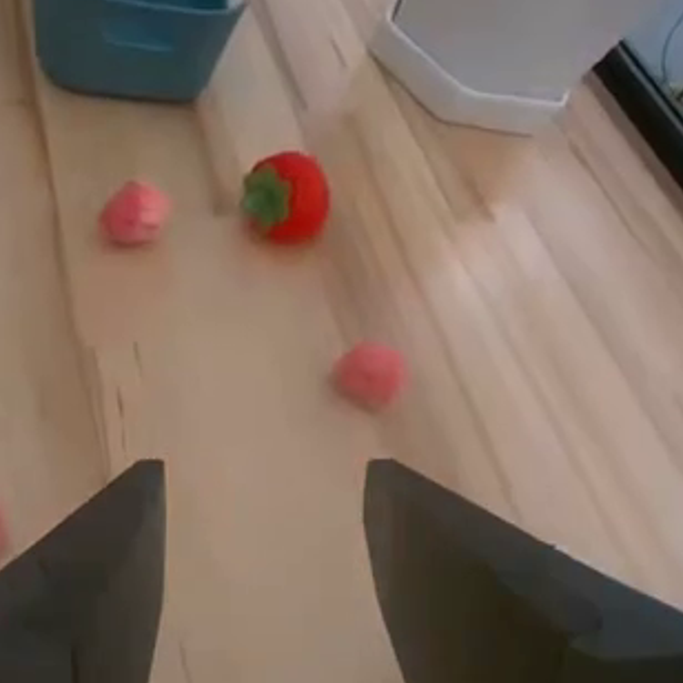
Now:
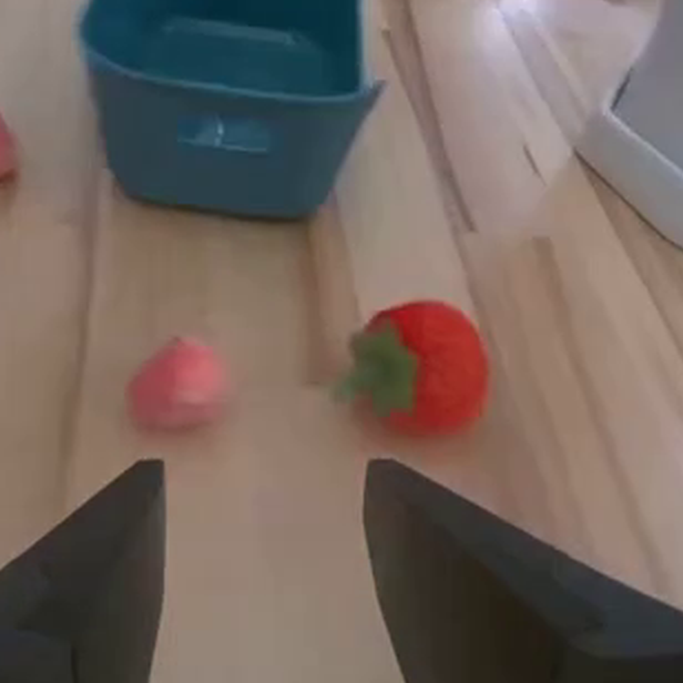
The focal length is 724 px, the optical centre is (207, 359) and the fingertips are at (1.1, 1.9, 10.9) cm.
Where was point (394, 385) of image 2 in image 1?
[275, 206]
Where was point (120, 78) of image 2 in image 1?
out of view
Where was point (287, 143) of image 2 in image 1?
[181, 44]
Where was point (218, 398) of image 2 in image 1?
[163, 220]
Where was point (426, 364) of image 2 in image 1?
[295, 190]
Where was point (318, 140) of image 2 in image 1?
[203, 43]
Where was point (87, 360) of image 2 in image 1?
[59, 208]
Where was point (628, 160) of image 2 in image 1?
[404, 57]
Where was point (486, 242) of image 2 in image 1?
[315, 117]
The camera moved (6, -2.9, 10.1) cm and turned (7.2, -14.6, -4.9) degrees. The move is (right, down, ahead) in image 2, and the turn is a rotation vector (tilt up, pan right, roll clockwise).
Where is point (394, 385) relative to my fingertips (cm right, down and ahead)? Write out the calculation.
Same point in image 1: (275, 206)
Lens distortion: small
Without the rotation = (275, 206) rotated by (-7.2, 14.6, 4.9) degrees = (477, 308)
Shift in x = 477 − 394 = 83 px
Pixels from centre = 477 − 207 = 270 px
Depth = (focal length × move right − pixels from centre × move ahead) ÷ shift = (724 × 6 − 270 × 10.1) ÷ 83 = (4344 − 2727) ÷ 83 = 1617 ÷ 83 = 19.5 cm
Right of the camera = (x − centre x) × depth ÷ focal length = (394 − 207) × 19.5 ÷ 724 = 5.0 cm
Down from the camera = (y − centre y) × depth ÷ focal length = (385 − 359) × 19.5 ÷ 724 = 0.7 cm
From the fingertips = (right, down, depth) − fingertips = (5.0, 0.7, 19.5) − (1.1, 1.9, 10.9) = (3.9, -1.2, 8.6) cm
Between the fingers? no
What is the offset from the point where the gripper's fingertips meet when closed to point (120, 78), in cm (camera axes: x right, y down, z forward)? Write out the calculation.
Same point in image 1: out of view, so can't triangulate
Depth by eye ≈ 22.2 cm
Right of the camera = (x − centre x) × depth ÷ focal length = (120 − 207) × 22.2 ÷ 724 = -2.7 cm
Down from the camera = (y − centre y) × depth ÷ focal length = (78 − 359) × 22.2 ÷ 724 = -8.6 cm
From the fingertips = (right, down, depth) − fingertips = (-2.7, -8.6, 22.2) − (1.1, 1.9, 10.9) = (-3.8, -10.5, 11.3) cm
Between the fingers? no
